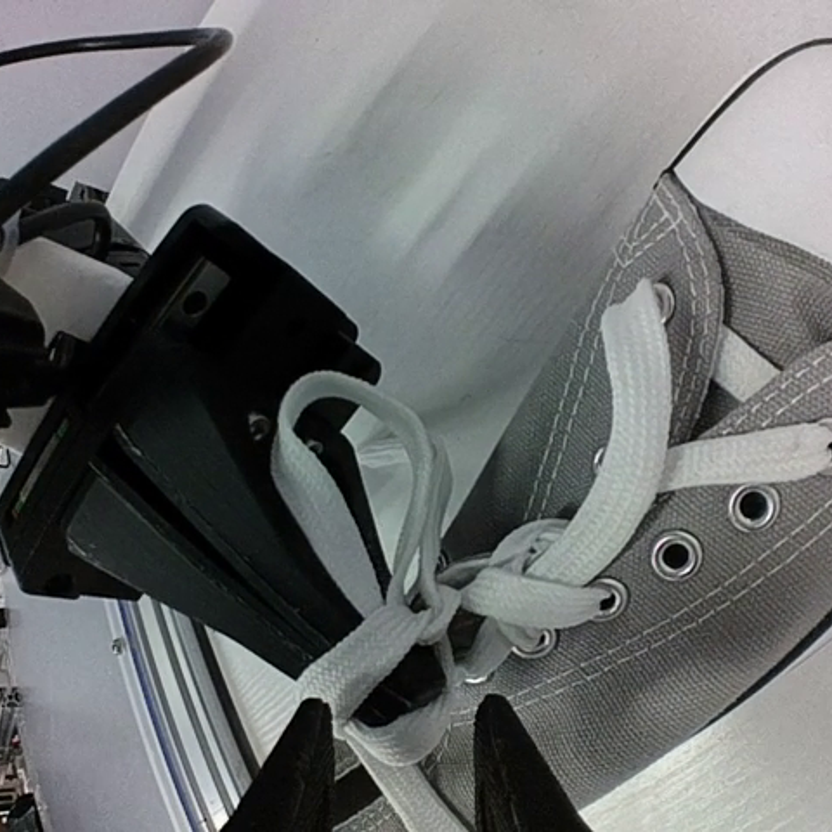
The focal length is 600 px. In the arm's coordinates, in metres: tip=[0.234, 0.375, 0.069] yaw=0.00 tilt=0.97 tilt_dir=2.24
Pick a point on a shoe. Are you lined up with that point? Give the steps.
Shoe: pixel (735, 449)
Spot straight below the gripper: (428, 712)
Gap right in the picture: about 0.051 m
Gap up in the picture: about 0.042 m
Picture right, in the arm's axes = (cos(yaw), sin(yaw)) = (cos(0.00), sin(0.00)) = (1.000, 0.000)
Picture up, in the arm's axes = (-sin(yaw), cos(yaw)) = (0.000, 1.000)
Move = gap right * picture right + gap up * picture up = 0.051 * (1.000, 0.000) + 0.042 * (0.000, 1.000) = (0.051, 0.042) m
New position = tip + move = (0.234, 0.375) + (0.051, 0.042) = (0.285, 0.417) m
Distance to move = sqrt(0.051^2 + 0.042^2) = 0.066 m
Lined up (within 0.02 m)? 0.066 >= 0.02, so no
